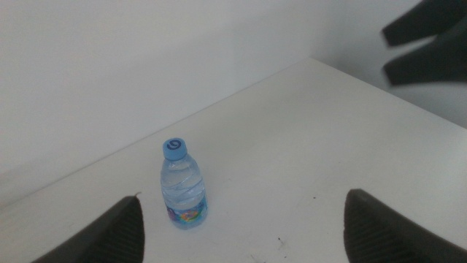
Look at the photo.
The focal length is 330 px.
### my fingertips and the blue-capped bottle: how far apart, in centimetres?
36.3

